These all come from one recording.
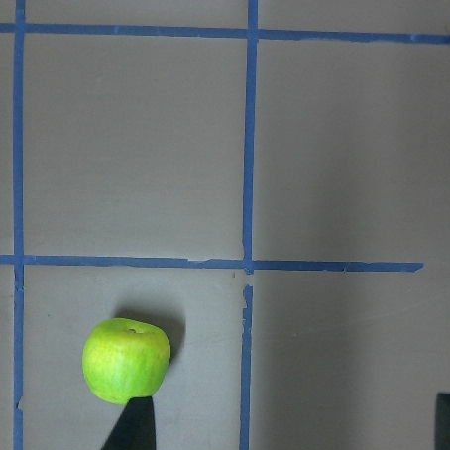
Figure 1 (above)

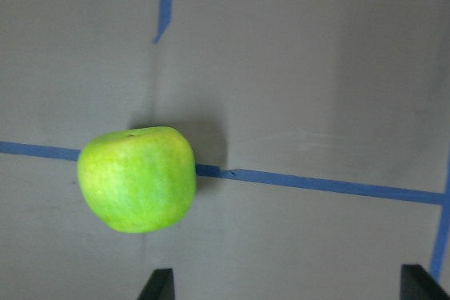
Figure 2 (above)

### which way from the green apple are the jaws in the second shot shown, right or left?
right

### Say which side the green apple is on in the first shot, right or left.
left

